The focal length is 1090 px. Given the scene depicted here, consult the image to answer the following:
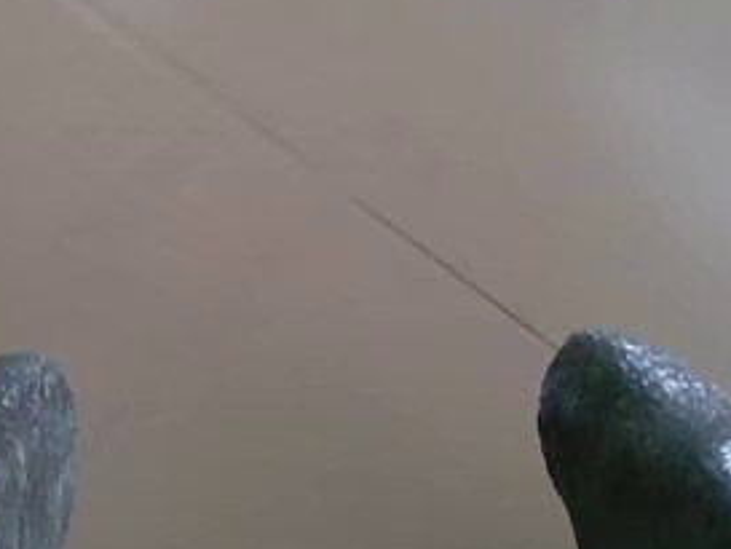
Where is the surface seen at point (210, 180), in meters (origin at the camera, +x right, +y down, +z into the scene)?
(-0.048, -0.029, 0.330)

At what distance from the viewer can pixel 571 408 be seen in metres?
0.101

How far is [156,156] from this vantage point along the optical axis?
325 millimetres

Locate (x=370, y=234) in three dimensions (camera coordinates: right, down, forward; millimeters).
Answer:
(1, -13, 342)

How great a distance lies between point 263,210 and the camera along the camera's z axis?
33.6 cm

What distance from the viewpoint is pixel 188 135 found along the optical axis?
0.321 meters

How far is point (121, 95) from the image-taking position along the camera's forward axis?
31.4 centimetres

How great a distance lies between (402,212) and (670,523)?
0.260 m

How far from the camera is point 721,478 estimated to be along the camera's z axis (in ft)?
0.243

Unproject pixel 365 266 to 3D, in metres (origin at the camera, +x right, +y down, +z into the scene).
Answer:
(-0.001, -0.003, 0.348)

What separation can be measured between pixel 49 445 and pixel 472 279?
0.270m

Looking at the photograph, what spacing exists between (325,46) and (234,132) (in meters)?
0.039

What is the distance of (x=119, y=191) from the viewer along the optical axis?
0.332 metres

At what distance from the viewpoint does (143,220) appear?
0.338 meters

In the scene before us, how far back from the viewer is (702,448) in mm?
78
